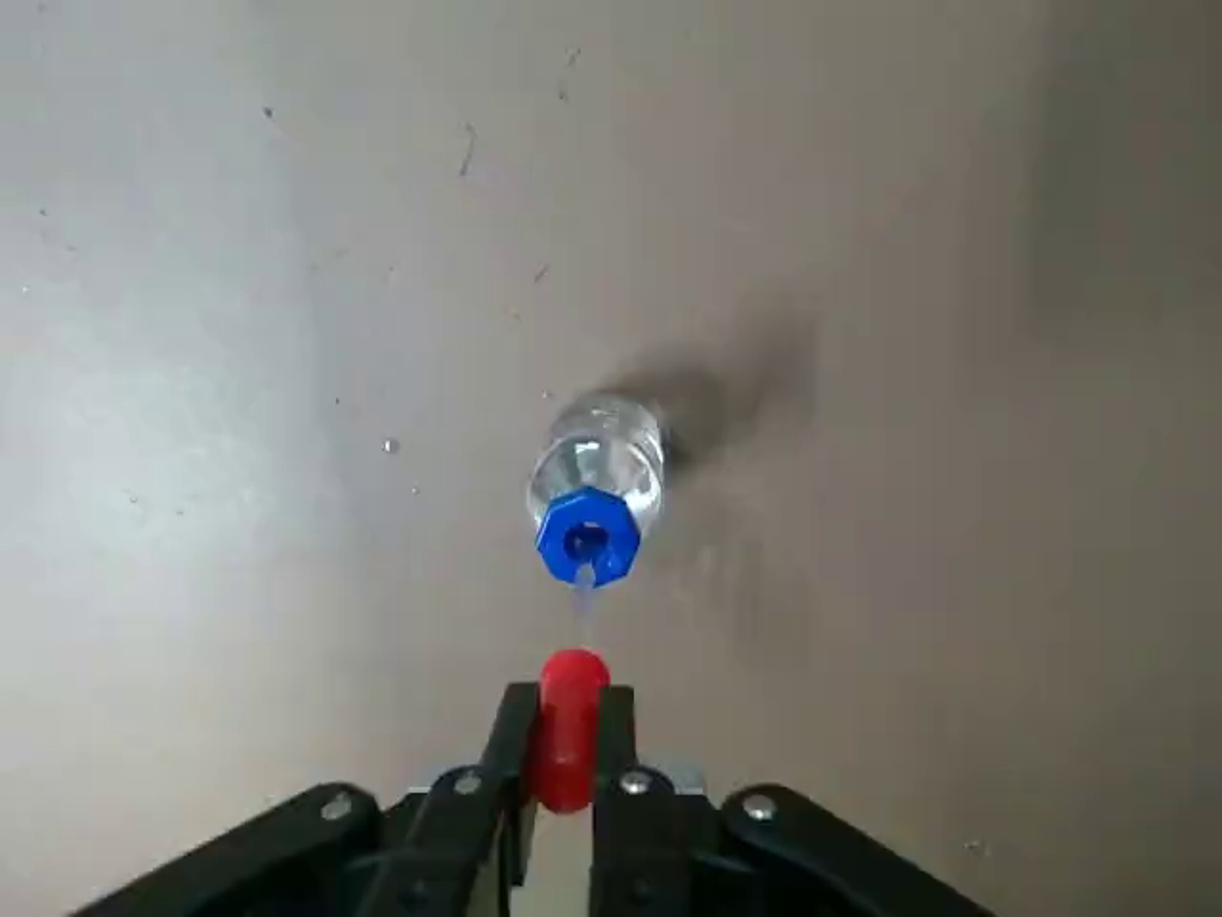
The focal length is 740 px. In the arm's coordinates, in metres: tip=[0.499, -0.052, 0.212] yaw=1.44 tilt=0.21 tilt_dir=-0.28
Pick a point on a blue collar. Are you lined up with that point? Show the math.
Blue collar: pixel (585, 539)
Going straight down, the gripper lands at: (572, 720)
Gap right in the image ≈ -0.005 m
Gap up in the image ≈ -0.009 m, ignoring height (the point only appears above the landing spot because of the viewpoint)
Image right, in the arm's axes = (cos(yaw), sin(yaw)) = (cos(1.44), sin(1.44)) = (0.130, 0.991)
Image up, in the arm's axes = (-sin(yaw), cos(yaw)) = (-0.991, 0.130)
Move = gap right × image right + gap up × image up = -0.005 × (0.130, 0.991) + (-0.009) × (-0.991, 0.130) = (0.008, -0.006) m
Goal = tip + move = (0.499, -0.052) + (0.008, -0.006) = (0.507, -0.058) m
Distance to move = √(0.008² + (-0.006)²) = 0.010 m
Lined up (within 0.02 m)? 0.010 < 0.02, so yes
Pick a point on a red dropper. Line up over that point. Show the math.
Red dropper: pixel (568, 726)
Going straight down, the gripper lands at: (572, 720)
Gap right in the image ≈ 0.001 m
Gap up in the image ≈ 0.009 m
Image right, in the arm's axes = (cos(yaw), sin(yaw)) = (cos(1.44), sin(1.44)) = (0.130, 0.991)
Image up, in the arm's axes = (-sin(yaw), cos(yaw)) = (-0.991, 0.130)
Move = gap right × image right + gap up × image up = 0.001 × (0.130, 0.991) + 0.009 × (-0.991, 0.130) = (-0.009, 0.002) m
Goal = tip + move = (0.499, -0.052) + (-0.009, 0.002) = (0.490, -0.050) m
Distance to move = √((-0.009)² + 0.002²) = 0.009 m
Lined up to begin with (within 0.02 m)? 0.009 < 0.02, so yes
